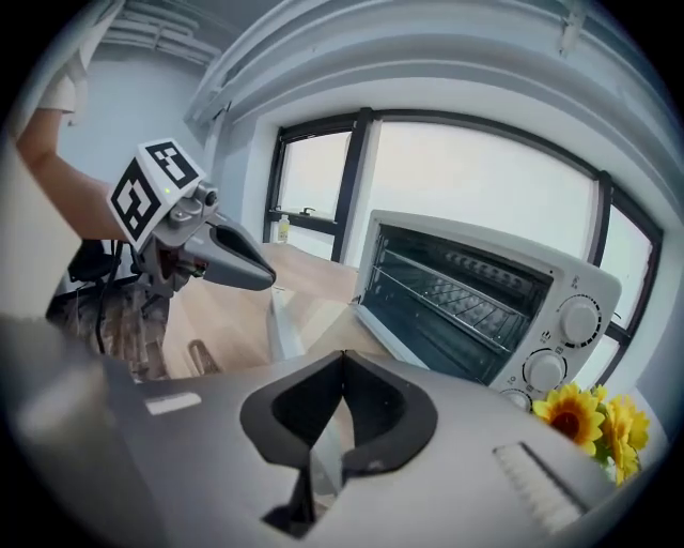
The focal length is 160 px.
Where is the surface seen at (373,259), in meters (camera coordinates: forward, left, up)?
(0.382, -0.069, 0.029)

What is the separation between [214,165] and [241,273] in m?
2.111

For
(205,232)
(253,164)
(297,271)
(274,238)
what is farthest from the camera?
(274,238)

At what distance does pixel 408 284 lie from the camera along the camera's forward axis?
0.486m

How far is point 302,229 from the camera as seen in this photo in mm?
1363

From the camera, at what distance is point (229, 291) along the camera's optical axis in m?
0.402

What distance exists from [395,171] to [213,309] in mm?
1171

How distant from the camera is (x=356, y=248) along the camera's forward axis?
119.0 centimetres

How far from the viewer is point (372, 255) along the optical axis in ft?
1.235

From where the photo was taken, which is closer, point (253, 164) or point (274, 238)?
point (253, 164)

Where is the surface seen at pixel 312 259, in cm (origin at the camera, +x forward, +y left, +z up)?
(84.4, 17.2, 6.4)

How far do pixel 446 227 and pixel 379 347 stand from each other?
0.878 ft

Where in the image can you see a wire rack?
[461,294]

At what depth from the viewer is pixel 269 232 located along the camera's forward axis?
5.124 ft

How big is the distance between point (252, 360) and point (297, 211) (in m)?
1.405

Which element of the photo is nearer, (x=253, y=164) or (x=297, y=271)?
(x=297, y=271)

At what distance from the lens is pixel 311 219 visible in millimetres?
1292

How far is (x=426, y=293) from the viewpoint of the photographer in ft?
1.661
